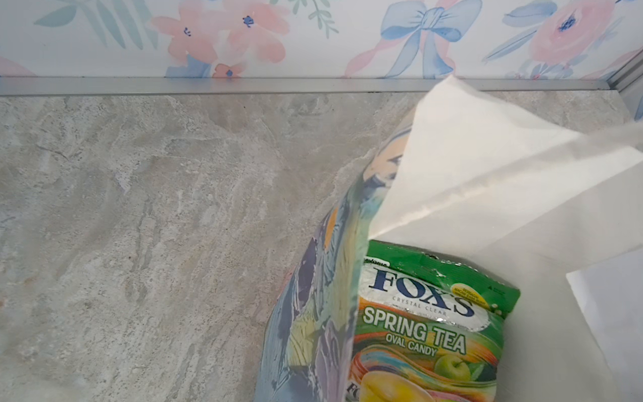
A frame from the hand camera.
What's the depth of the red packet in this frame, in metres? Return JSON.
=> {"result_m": null}
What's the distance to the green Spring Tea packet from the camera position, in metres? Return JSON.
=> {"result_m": 0.21}
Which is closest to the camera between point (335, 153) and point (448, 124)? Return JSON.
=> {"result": "point (448, 124)"}
